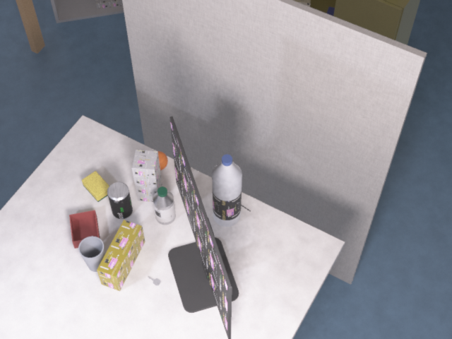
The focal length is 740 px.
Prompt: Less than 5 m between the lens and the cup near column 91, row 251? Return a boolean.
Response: true

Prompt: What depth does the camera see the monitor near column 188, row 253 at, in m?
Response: 2.27 m

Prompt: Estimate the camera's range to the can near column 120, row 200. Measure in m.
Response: 2.25 m

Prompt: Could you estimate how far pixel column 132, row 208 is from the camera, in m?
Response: 2.35 m

